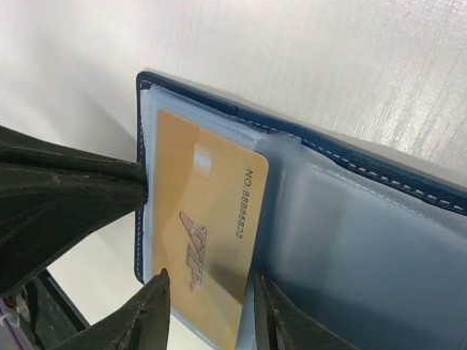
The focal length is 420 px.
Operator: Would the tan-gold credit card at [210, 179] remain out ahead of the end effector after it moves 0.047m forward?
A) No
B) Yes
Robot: A)
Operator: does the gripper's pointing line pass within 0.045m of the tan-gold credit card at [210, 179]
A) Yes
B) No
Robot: A)
